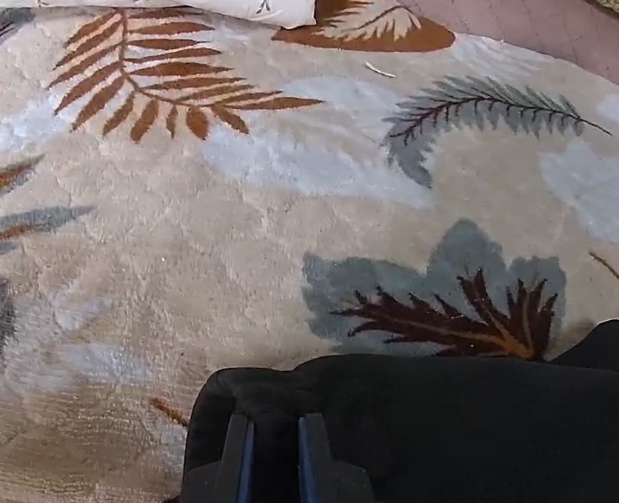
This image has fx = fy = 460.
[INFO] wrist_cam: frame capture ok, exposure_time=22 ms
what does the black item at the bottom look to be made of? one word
Fabric
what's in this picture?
Two dark gripper fingers with blue inner edges point at a bunched black fabric item lying on a beige blanket with rust, grey and brown leaf designs.
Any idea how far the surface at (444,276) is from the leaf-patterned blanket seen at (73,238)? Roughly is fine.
17 cm.
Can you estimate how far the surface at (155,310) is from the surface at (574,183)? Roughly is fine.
29 cm.
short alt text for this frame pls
Gripper over black fabric on leaf-print blanket
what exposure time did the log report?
The log reported an exposure time of 22 ms.
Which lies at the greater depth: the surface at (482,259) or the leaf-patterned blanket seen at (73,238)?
The surface at (482,259).
